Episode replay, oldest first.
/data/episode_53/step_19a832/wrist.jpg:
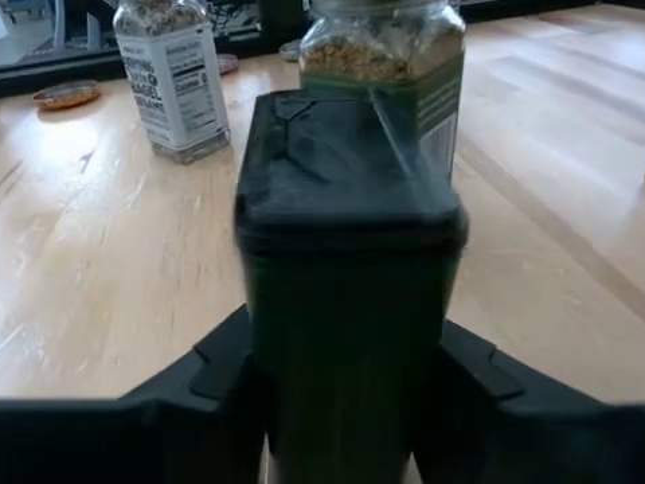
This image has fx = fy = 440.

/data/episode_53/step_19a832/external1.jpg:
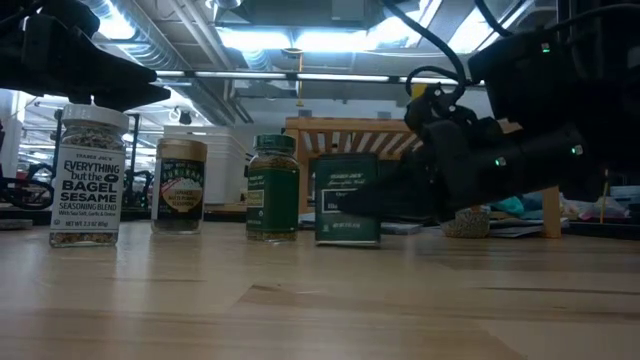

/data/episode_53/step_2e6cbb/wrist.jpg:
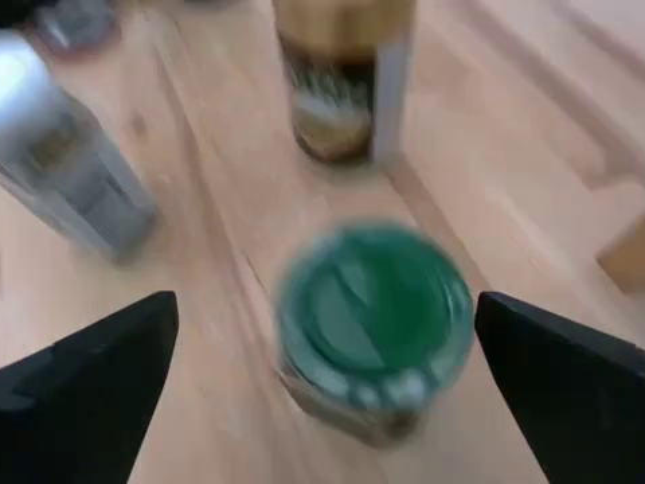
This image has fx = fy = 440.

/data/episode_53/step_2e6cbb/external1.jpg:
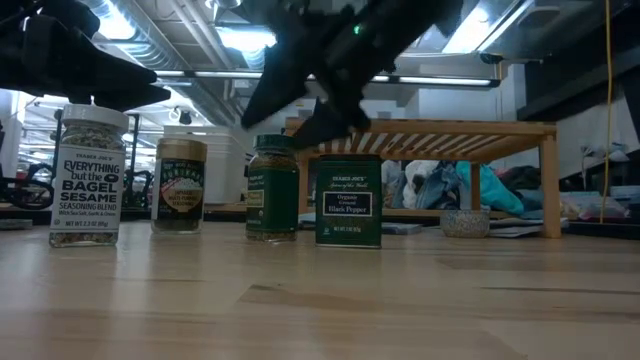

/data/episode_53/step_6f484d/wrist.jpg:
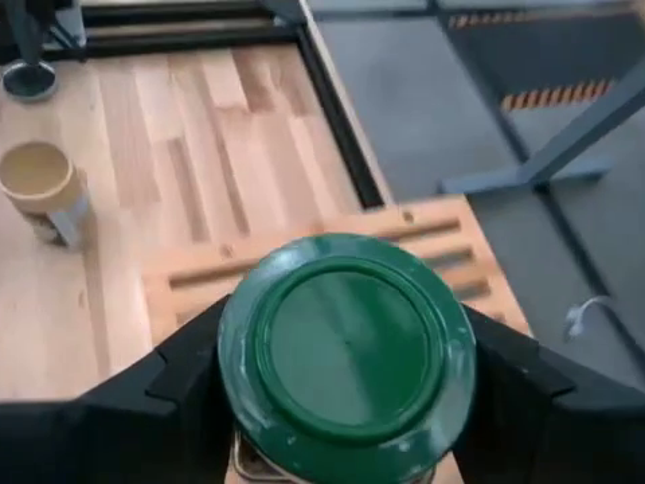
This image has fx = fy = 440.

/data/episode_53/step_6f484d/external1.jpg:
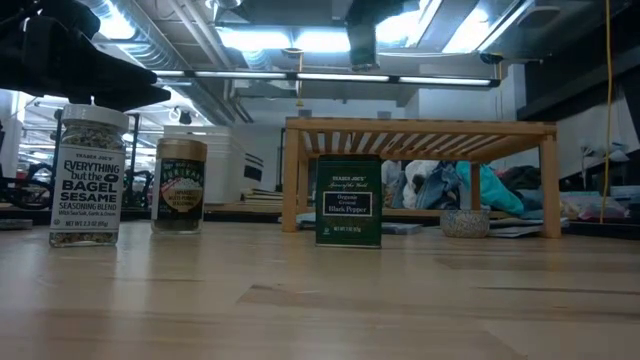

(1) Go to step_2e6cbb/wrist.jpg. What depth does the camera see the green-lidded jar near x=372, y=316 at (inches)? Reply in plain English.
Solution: It's about 3.9 inches away.
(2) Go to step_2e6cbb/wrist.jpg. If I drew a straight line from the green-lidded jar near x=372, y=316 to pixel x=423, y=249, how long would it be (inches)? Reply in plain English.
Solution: Looks like 0.8 inches.
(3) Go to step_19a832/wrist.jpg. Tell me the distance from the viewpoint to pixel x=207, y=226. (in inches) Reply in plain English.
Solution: Pixel x=207, y=226 sits about 8.2 inches away.
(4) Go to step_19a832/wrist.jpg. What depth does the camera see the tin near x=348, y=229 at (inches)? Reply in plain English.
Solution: That's 2.1 inches.
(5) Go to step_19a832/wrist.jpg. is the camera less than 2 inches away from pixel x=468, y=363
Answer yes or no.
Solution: No.
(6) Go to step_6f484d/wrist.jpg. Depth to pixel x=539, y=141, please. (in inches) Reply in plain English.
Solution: About 67.2 inches.
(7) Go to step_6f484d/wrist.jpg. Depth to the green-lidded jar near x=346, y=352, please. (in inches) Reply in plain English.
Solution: Roughly 2.8 inches.
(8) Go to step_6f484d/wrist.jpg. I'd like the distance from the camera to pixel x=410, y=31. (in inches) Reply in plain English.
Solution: Approximately 70.5 inches.
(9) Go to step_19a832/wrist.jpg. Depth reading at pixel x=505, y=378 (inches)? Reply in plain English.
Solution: It's about 2.6 inches away.
